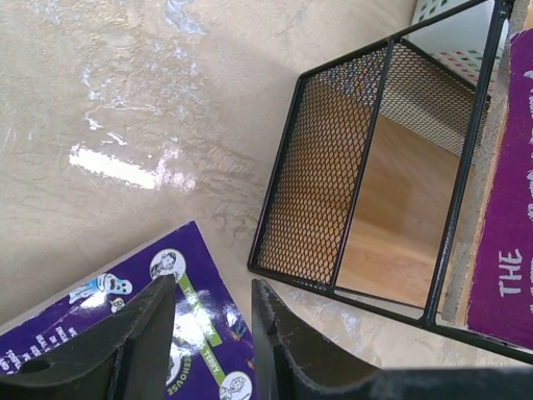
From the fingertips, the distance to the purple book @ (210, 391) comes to 0.13 meters.
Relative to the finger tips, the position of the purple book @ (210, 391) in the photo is lower.
